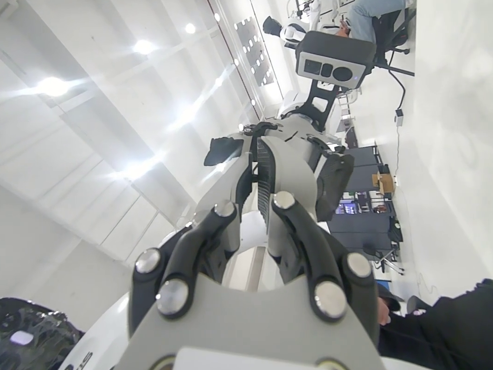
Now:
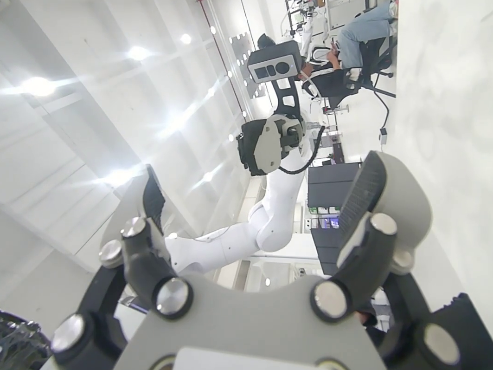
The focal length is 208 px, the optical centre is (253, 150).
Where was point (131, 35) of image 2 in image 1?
[135, 29]
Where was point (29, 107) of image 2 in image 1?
[47, 107]
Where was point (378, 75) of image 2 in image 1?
[393, 53]
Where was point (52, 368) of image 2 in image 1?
[75, 358]
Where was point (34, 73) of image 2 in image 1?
[48, 74]
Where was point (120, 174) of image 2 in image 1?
[136, 168]
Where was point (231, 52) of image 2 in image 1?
[237, 39]
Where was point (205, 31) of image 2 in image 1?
[209, 19]
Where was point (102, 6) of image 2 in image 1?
[105, 1]
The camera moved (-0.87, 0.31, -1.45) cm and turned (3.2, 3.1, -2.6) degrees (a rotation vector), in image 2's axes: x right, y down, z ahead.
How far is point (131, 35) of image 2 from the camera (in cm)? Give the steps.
In image 1: (135, 29)
Lens distortion: small
Without the rotation = (135, 29) rotated by (-3.2, -3.1, 2.6) degrees = (129, 35)
Disparity in x = 129 - 131 = -2 px, too small to triangulate
Depth ≈ 461.8 cm
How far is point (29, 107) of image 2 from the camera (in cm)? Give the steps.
In image 1: (47, 107)
Lens distortion: small
Without the rotation = (47, 107) rotated by (-3.2, -3.1, 2.6) degrees = (28, 107)
Disparity in x = 28 - 29 = -1 px, too small to triangulate
Depth ≈ 346.5 cm
